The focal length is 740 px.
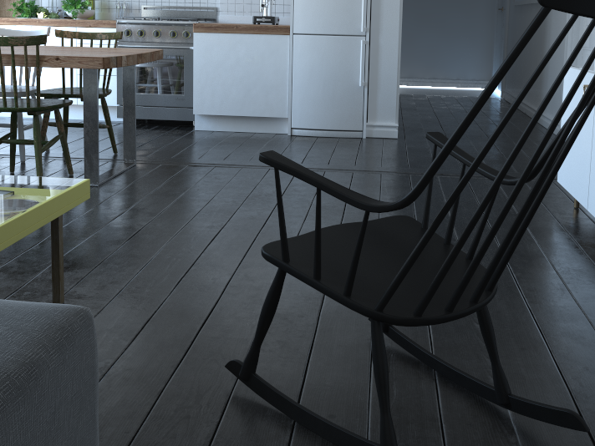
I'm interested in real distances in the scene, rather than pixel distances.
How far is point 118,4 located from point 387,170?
3364 mm

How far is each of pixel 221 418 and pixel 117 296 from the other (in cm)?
85

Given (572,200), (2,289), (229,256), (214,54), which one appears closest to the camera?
(2,289)

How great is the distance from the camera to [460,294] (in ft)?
5.25

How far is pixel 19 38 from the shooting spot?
3.69 metres

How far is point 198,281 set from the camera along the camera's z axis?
2.71m

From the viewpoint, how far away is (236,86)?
5847 millimetres

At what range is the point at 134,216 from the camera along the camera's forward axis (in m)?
3.50

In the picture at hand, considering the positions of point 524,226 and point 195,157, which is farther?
point 195,157

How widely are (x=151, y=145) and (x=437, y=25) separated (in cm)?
613

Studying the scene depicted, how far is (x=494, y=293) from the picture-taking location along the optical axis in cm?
174

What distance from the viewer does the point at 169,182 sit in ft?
13.8

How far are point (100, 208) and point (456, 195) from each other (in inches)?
101

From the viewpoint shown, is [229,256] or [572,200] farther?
[572,200]

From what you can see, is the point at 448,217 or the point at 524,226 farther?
the point at 448,217

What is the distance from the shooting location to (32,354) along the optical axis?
41.5 inches

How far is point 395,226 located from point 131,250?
137 cm

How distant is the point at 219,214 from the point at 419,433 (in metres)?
1.98

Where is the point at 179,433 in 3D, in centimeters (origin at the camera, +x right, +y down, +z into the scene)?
(-27, 47, 178)

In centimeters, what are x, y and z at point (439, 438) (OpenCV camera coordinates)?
(32, 48, 177)

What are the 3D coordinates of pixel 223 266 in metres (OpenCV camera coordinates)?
(-0.28, 0.16, 2.87)

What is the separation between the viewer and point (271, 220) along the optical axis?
3.50m

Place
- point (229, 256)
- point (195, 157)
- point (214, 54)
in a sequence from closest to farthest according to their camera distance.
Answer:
point (229, 256) → point (195, 157) → point (214, 54)
